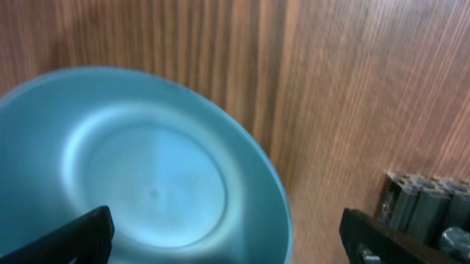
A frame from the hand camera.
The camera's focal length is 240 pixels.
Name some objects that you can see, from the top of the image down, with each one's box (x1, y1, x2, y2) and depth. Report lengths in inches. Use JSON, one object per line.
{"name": "light blue bowl", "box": [0, 67, 292, 264], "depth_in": 7.0}
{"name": "black plastic part", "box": [406, 191, 451, 246], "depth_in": 6.0}

